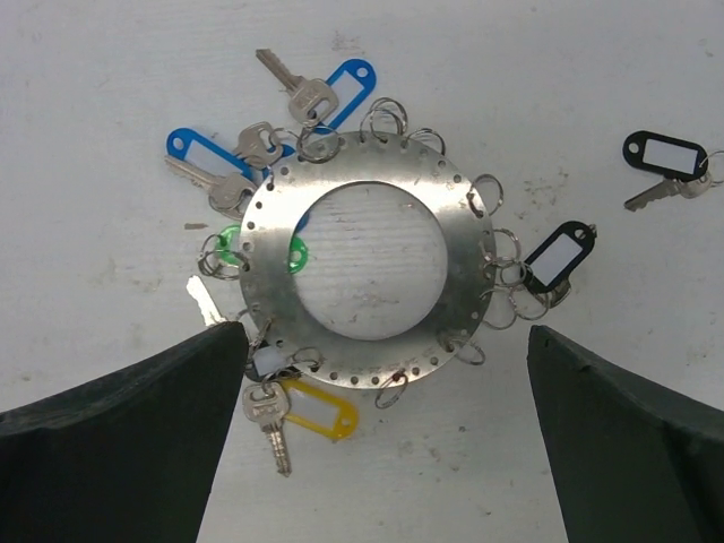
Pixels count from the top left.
Query: To have a horizontal scan of the image reach the black-tagged key located at (553, 260) only after the small silver key located at (253, 152), should it begin at the left or right edge?
Result: Left.
Query: For someone behind the camera facing the same way, is the small silver key located at (253, 152) on their left-hand side?
Result: Yes.
Query: If someone accidentally deleted half the image and the black-tagged key located at (553, 260) survived, which half went, left or right?
Result: Left.
Query: If detections are sorted by top-left-origin y in ascending order, which comes first, the small silver key located at (253, 152) or the black-tagged key located at (553, 260)?
Result: The small silver key.
